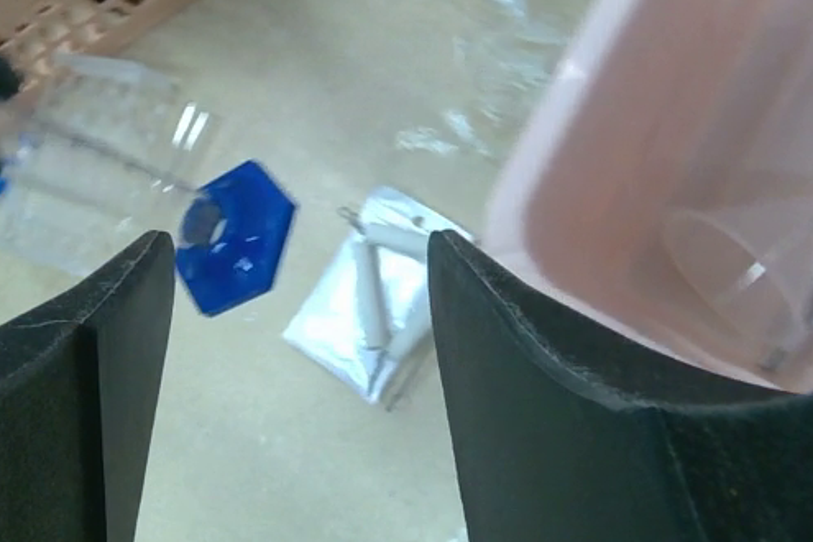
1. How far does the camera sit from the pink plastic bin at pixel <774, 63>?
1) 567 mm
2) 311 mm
2) 311 mm
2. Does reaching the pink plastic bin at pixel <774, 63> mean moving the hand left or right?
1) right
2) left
1) right
